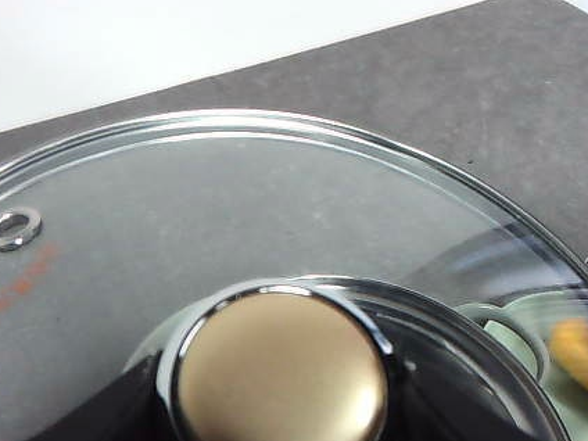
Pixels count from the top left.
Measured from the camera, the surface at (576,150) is 28.5 in away.
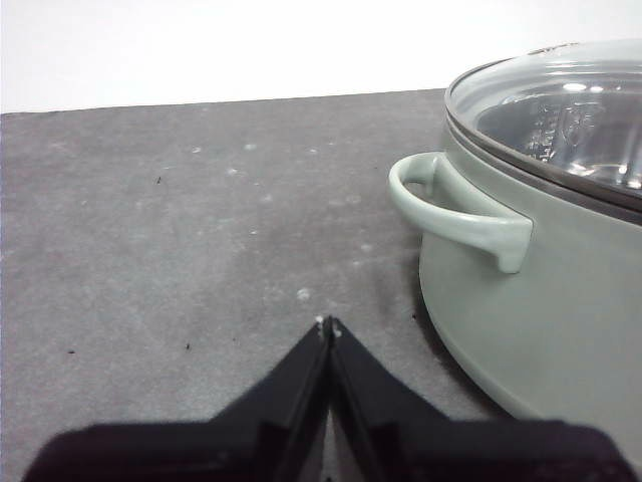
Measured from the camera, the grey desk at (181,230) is 15.9 in away.
